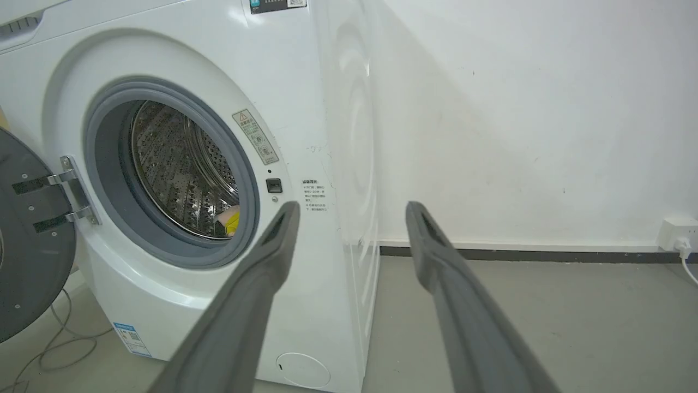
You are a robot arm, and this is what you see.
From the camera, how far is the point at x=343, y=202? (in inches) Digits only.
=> 15.7
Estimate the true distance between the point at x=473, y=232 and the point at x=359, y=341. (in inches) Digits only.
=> 22.3
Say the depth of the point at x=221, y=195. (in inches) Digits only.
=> 29.6
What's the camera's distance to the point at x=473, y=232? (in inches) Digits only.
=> 34.8
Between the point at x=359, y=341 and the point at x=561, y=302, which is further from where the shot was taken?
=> point at x=561, y=302
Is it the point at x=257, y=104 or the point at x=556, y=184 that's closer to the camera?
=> point at x=257, y=104
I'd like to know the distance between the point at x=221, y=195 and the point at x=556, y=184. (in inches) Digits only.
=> 38.4
